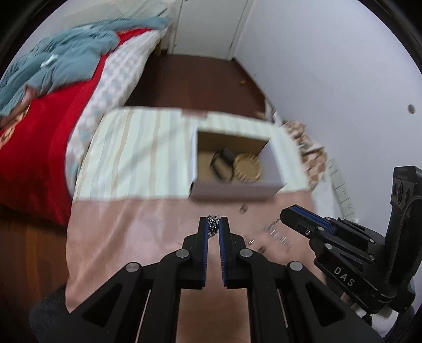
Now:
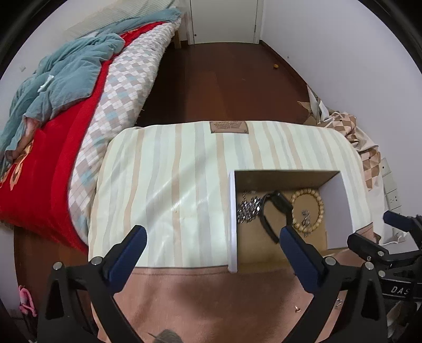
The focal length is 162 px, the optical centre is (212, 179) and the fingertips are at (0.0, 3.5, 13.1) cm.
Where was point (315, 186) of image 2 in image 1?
[254, 152]
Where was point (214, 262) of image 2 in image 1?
[178, 192]
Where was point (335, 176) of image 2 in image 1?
[267, 143]
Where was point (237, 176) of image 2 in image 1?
[198, 134]
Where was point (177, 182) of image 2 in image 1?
[156, 142]
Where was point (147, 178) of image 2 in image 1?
[134, 138]
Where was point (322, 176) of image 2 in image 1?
[258, 144]
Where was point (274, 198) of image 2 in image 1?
[223, 153]
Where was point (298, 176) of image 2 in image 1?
[240, 143]
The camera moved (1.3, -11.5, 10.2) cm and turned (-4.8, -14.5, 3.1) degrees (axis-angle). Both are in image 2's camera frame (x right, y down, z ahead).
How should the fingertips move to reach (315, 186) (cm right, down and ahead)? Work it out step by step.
Same point in image 1: (254, 152)
Lens distortion: noticeable, but triangulation still works here
Corrected for the turn = (254, 152) rotated by (4.8, 14.5, -3.1) degrees = (301, 130)
Parallax in y = 130 - 186 = -56 px
Pixels from centre = 130 - 179 = -49 px
Depth = (focal length * move down - pixels from centre * move ahead) / parallax = (162 * (-11.5) - (-49) * 10.2) / (-56) = (-1863 - (-499.8)) / (-56) = -1363.2 / (-56) = 24.3 cm
Right of the camera ~ 18.0 cm
Down from the camera ~ 1.2 cm
Offset = (right, down, depth) - fingertips = (18.0, 1.2, 24.3) - (0.0, 3.5, 13.1) = (18.0, -2.3, 11.2) cm
Would the fingertips close on that exact spot? no
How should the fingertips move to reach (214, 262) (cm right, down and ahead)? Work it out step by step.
Same point in image 1: (178, 192)
Lens distortion: too large to triangulate
Depth ~ 21.0 cm
Right of the camera ~ 0.4 cm
Down from the camera ~ 11.9 cm
Offset = (right, down, depth) - fingertips = (0.4, 11.9, 21.0) - (0.0, 3.5, 13.1) = (0.4, 8.4, 7.9) cm
Would the fingertips close on that exact spot? no
